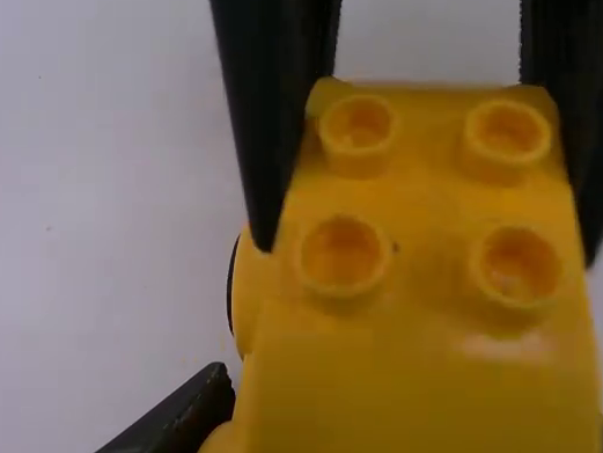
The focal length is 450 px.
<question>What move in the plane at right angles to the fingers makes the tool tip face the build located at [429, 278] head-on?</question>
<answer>right by 0.6 cm and up by 4.7 cm</answer>
